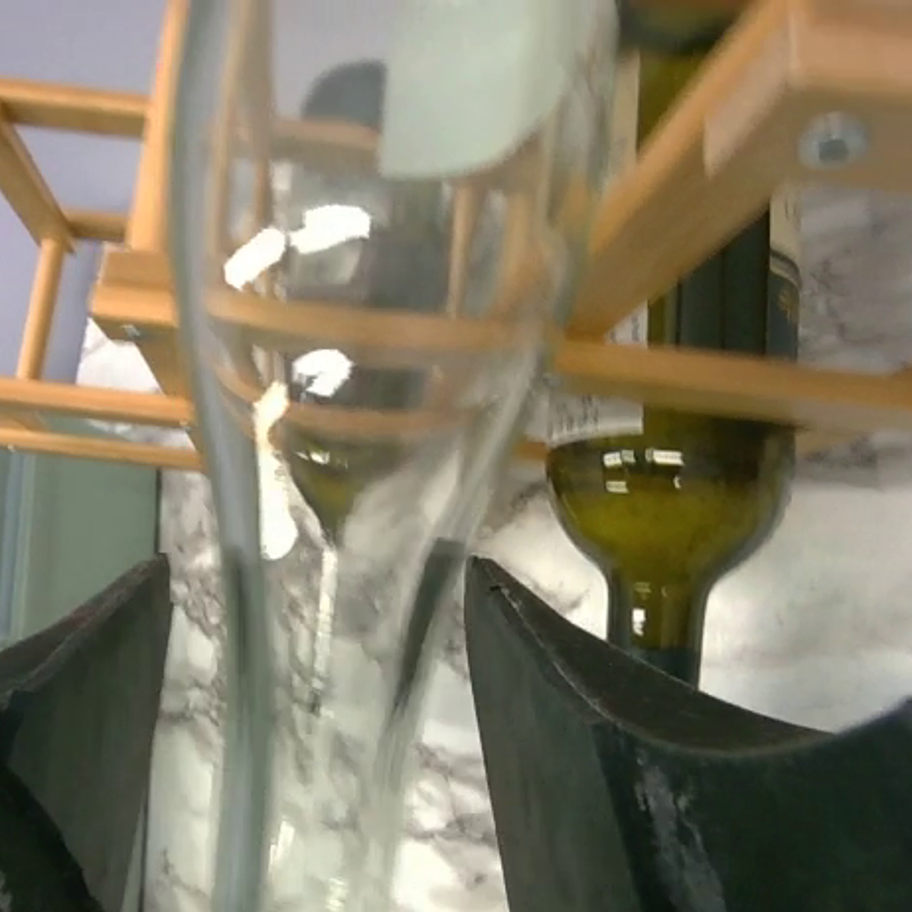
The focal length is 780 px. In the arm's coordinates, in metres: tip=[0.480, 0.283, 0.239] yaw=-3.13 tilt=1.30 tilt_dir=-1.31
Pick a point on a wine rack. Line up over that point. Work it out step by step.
Wine rack: pixel (851, 93)
Where the gripper would land: (321, 580)
Error right in the image ≈ 0.100 m
Error up in the image ≈ 0.037 m
Image right, in the arm's axes = (cos(yaw), sin(yaw)) = (cos(-3.13), sin(-3.13)) = (-1.000, -0.012)
Image up, in the arm's axes = (-sin(yaw), cos(yaw)) = (0.012, -1.000)
Move = error right * image right + error up * image up = 0.100 * (-1.000, -0.012) + 0.037 * (0.012, -1.000) = (-0.100, -0.038) m
New position = tip + move = (0.480, 0.283) + (-0.100, -0.038) = (0.380, 0.245) m
Distance to move = sqrt((-0.100)^2 + (-0.038)^2) = 0.107 m
Lined up before the move (within 0.02 m)? 0.107 >= 0.02, so no
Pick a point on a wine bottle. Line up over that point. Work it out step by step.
Wine bottle: pixel (668, 494)
Where the gripper would land: (321, 580)
Error right in the image ≈ 0.028 m
Error up in the image ≈ 0.038 m
Image right, in the arm's axes = (cos(yaw), sin(yaw)) = (cos(-3.13), sin(-3.13)) = (-1.000, -0.012)
Image up, in the arm's axes = (-sin(yaw), cos(yaw)) = (0.012, -1.000)
Move = error right * image right + error up * image up = 0.028 * (-1.000, -0.012) + 0.038 * (0.012, -1.000) = (-0.028, -0.038) m
New position = tip + move = (0.480, 0.283) + (-0.028, -0.038) = (0.452, 0.245) m
Distance to move = sqrt((-0.028)^2 + (-0.038)^2) = 0.047 m
Lined up before the move (within 0.02 m)? 0.047 >= 0.02, so no
